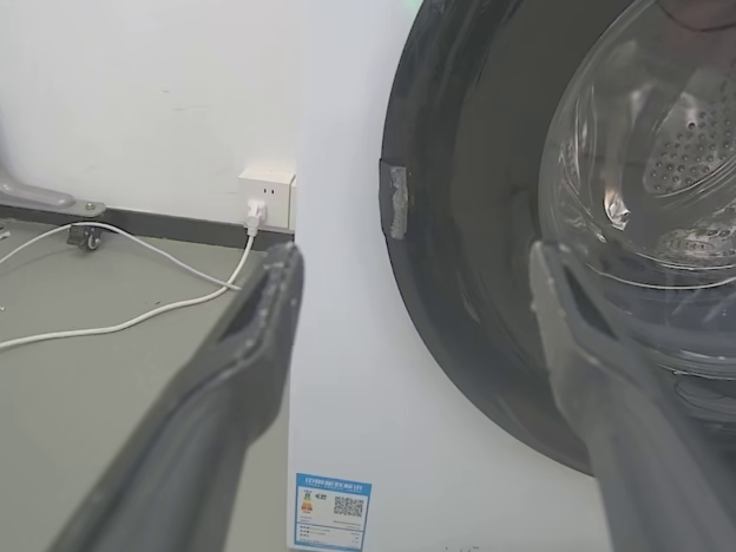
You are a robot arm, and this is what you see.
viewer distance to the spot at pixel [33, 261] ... 1.09 m
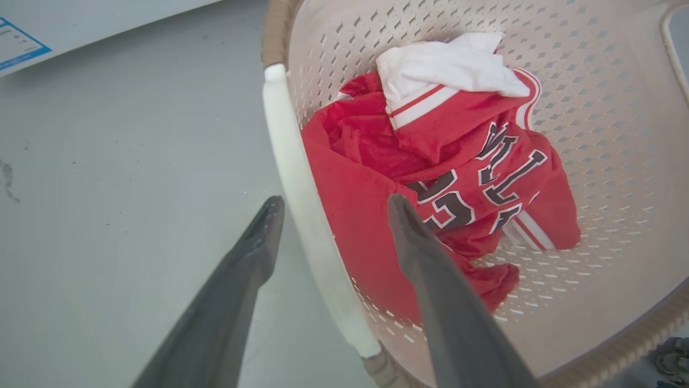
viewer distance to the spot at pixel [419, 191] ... 0.23 m
